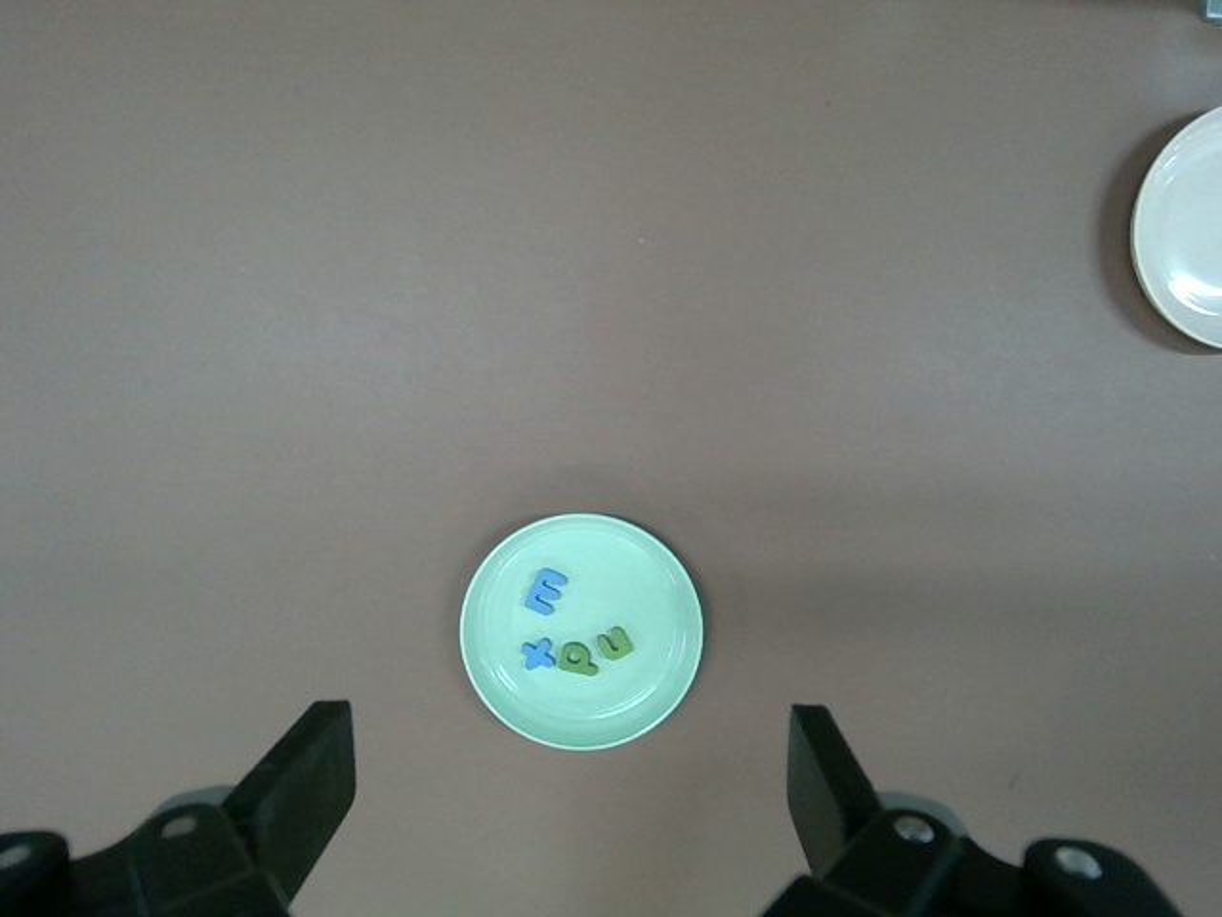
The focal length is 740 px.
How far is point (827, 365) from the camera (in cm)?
61.6
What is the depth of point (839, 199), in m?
0.605
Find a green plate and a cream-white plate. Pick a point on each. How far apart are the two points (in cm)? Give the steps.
Green plate: at (583, 629), depth ≈ 62.8 cm
Cream-white plate: at (1177, 214), depth ≈ 59.6 cm
Offset in the image plane ≈ 59.2 cm
Depth offset = 62.8 − 59.6 = 3.2 cm
Total distance = √(offset in the image plane² + depth offset²) = √(59.2² + 3.2²) = 59.3 cm
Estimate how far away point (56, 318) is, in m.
0.606
